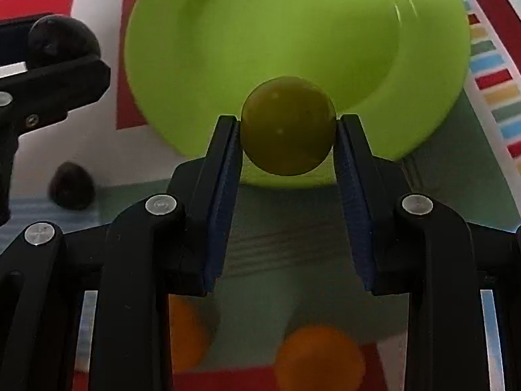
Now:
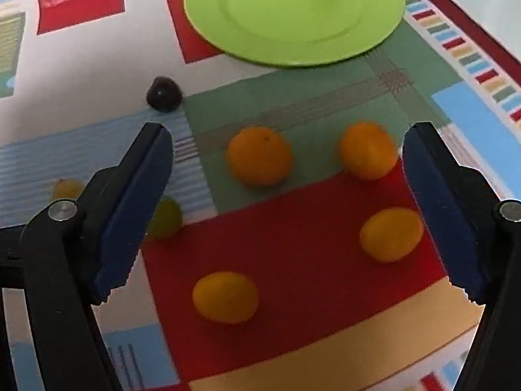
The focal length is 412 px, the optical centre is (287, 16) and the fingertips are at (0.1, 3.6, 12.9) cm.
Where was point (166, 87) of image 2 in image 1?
[70, 185]
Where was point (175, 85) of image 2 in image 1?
[87, 176]
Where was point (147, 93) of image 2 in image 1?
[49, 185]
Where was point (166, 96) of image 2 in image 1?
[69, 196]
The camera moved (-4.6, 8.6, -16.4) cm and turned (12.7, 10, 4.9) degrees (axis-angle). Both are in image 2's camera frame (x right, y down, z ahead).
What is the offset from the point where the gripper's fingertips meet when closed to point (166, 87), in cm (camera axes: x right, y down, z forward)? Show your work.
Same point in image 1: (70, 185)
Lens distortion: too large to triangulate
Depth by eye ≈ 30.5 cm
Right of the camera ≈ -9.3 cm
Down from the camera ≈ 5.5 cm
Offset = (right, down, depth) − fingertips = (-9.3, 5.5, 30.5) − (0.1, 3.6, 12.9) = (-9.4, 1.9, 17.6) cm
Between the fingers? no
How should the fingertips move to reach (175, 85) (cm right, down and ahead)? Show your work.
Same point in image 1: (87, 176)
Lens distortion: too large to triangulate
Depth by eye ≈ 31.2 cm
Right of the camera ≈ -8.8 cm
Down from the camera ≈ 5.4 cm
Offset = (right, down, depth) − fingertips = (-8.8, 5.4, 31.2) − (0.1, 3.6, 12.9) = (-8.9, 1.8, 18.3) cm
Between the fingers? no
